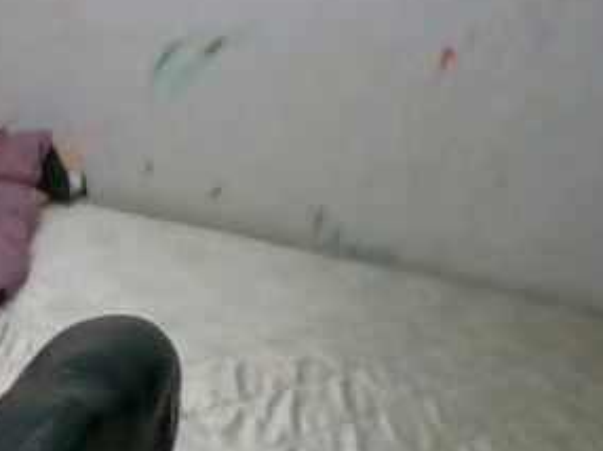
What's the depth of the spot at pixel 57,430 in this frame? 74 millimeters, roughly.
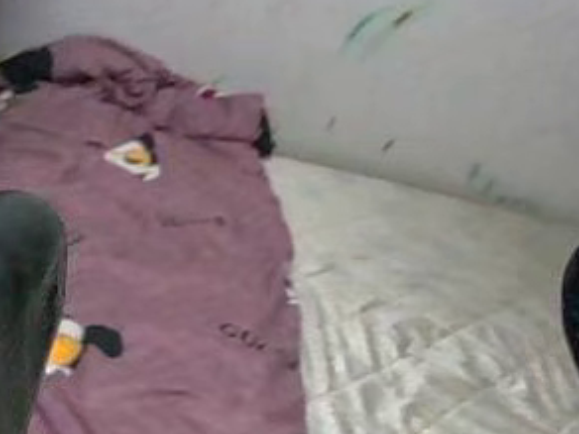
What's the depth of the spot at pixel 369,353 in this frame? 929 millimeters, roughly.
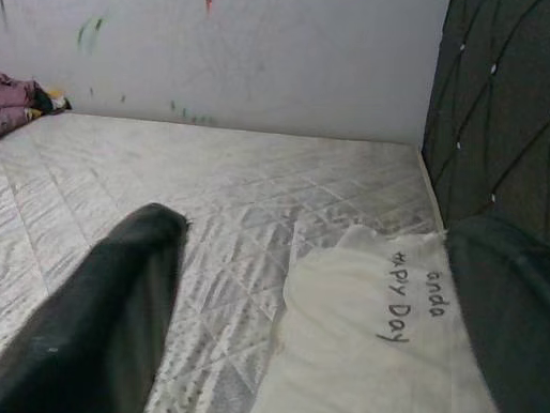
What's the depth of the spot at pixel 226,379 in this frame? 586 millimeters, roughly.
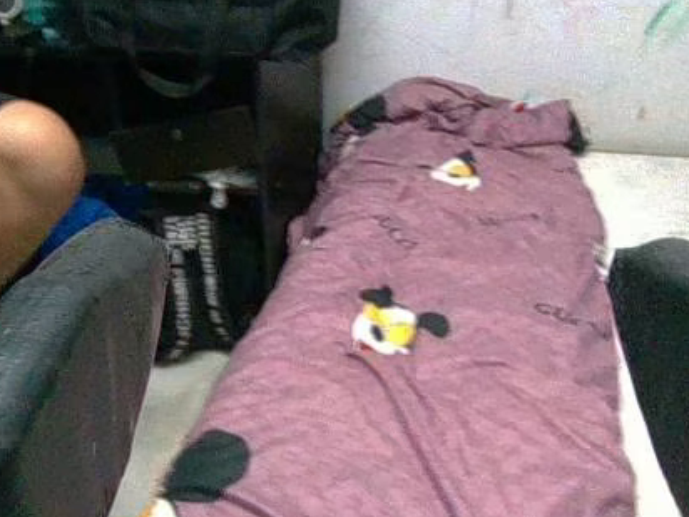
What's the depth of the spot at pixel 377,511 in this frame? 562 millimeters, roughly.
